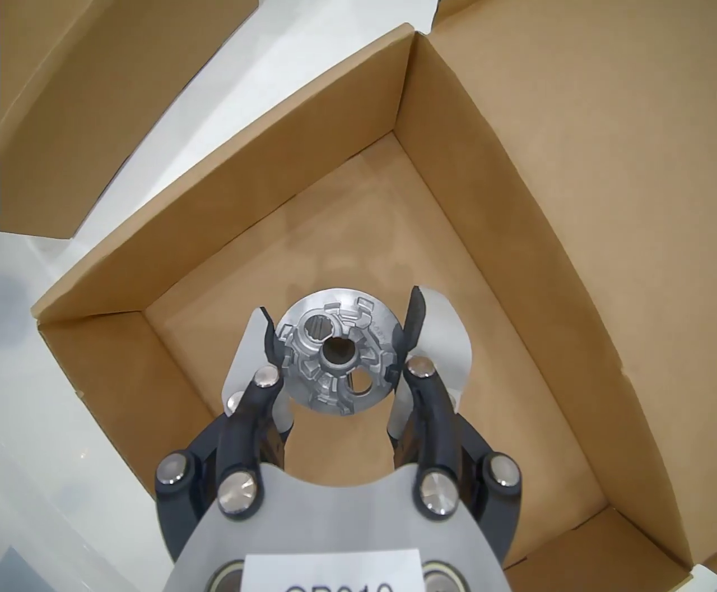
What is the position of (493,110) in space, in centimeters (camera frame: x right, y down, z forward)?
(6.0, -7.8, 11.2)

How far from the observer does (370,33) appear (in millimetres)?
179

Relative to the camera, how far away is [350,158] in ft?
0.595

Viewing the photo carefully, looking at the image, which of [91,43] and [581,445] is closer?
[91,43]

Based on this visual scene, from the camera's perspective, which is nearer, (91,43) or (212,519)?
(212,519)

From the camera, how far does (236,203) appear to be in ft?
0.489

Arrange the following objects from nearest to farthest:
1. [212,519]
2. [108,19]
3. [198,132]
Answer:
[212,519]
[108,19]
[198,132]

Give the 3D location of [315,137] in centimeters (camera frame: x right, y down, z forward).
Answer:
(-1.9, -7.9, 13.9)

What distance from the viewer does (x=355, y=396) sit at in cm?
11.5

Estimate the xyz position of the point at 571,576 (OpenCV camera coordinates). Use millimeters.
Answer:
(146, 188, 160)

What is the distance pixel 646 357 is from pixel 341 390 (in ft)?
0.446

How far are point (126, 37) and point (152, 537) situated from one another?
33.1 cm

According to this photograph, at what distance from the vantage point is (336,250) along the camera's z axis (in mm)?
186

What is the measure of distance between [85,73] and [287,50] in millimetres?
125

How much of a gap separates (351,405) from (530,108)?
14.8 cm

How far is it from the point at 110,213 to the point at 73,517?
25.1 cm

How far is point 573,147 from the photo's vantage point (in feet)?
0.360

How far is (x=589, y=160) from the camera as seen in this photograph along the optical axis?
10.9 centimetres

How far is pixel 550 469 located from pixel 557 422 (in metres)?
0.033

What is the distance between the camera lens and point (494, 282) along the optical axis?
0.173m

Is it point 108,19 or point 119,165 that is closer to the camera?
point 108,19

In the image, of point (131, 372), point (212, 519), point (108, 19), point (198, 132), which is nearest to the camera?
point (212, 519)

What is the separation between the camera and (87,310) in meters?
0.141
